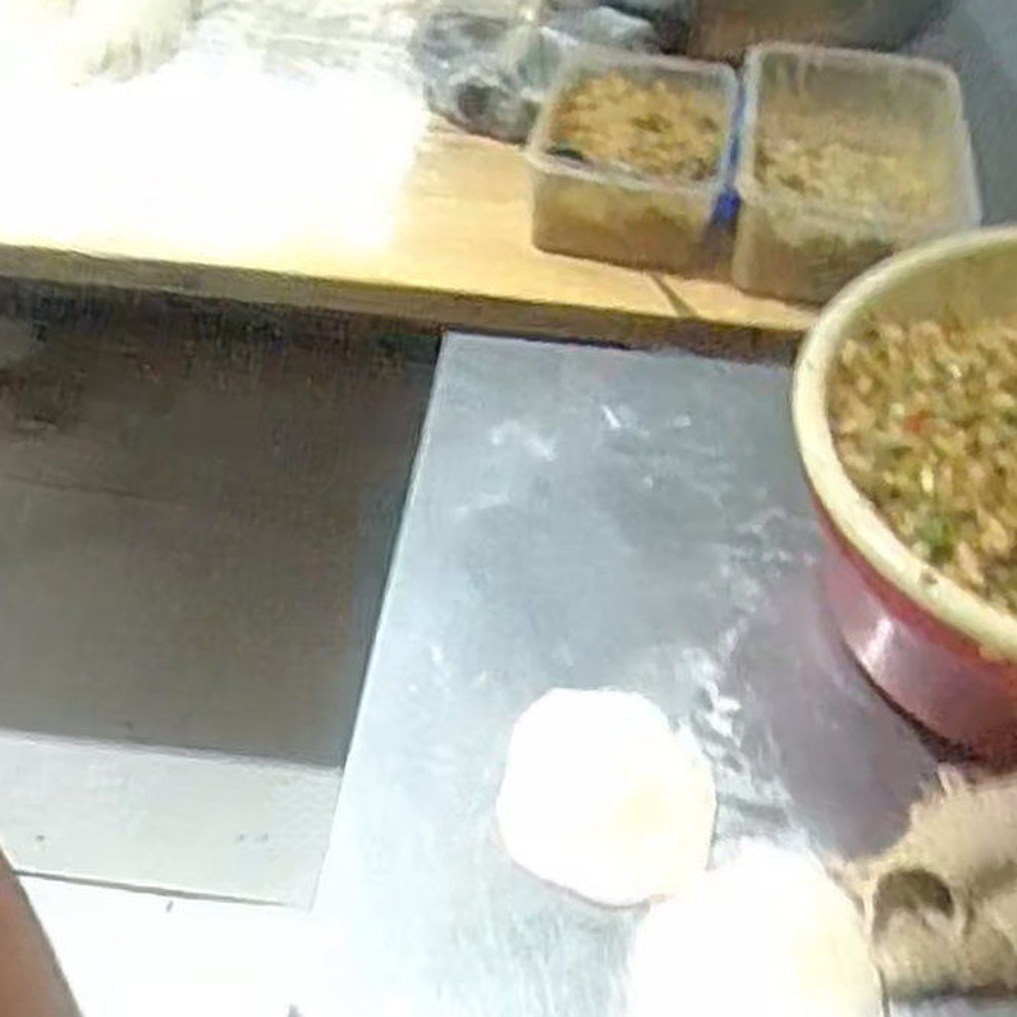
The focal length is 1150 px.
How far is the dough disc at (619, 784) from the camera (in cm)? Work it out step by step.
Opposite edges: (495, 801), (717, 801)
Actual size ≈ 10.0 cm
Apparent size = 717 − 495 = 222 px
Distance from the camera = focal length × actual size ÷ apparent size = 1150 × 10.0 ÷ 222 = 51.8 cm
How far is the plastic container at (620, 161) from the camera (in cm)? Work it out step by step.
Opposite edges: (634, 54), (634, 269)
Actual size ≈ 18.1 cm
Apparent size = 269 − 54 = 215 px
Distance from the camera = focal length × actual size ÷ apparent size = 1150 × 18.1 ÷ 215 = 96.8 cm
